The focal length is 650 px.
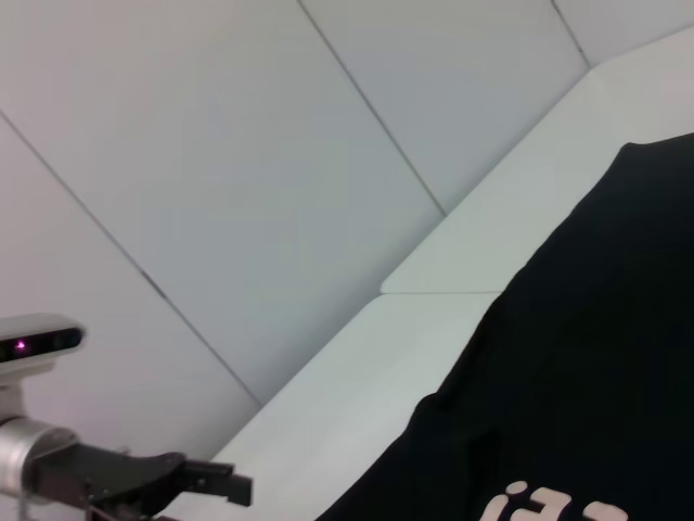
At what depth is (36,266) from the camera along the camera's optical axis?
788 millimetres

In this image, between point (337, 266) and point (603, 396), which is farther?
point (337, 266)

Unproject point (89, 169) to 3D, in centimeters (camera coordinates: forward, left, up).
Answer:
(80.8, 32.2, 11.3)

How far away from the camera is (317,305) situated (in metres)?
0.94

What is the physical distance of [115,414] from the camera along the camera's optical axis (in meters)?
0.83

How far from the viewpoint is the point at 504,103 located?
1.08 metres

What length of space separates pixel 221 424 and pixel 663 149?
0.64m

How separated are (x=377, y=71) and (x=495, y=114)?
22.0 cm

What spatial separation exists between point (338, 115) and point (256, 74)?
0.427 ft

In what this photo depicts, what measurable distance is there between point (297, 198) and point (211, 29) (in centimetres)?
24.5

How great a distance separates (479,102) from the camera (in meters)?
1.05

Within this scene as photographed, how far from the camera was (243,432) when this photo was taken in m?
0.82

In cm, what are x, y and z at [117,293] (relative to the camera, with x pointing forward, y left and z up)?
(82.9, 29.6, -3.9)

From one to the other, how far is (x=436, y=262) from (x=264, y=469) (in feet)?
1.15

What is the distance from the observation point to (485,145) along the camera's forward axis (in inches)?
41.73

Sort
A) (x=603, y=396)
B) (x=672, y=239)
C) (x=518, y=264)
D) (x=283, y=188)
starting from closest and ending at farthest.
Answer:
(x=603, y=396), (x=672, y=239), (x=518, y=264), (x=283, y=188)

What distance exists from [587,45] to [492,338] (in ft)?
2.40

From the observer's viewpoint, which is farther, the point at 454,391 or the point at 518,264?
the point at 518,264

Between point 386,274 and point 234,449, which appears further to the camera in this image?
point 386,274

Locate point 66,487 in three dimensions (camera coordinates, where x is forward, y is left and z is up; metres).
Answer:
(0.445, 0.192, -0.151)

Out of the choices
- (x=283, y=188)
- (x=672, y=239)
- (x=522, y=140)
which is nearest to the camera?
(x=672, y=239)

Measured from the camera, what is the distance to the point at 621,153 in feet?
2.57

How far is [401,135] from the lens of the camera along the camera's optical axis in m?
0.99
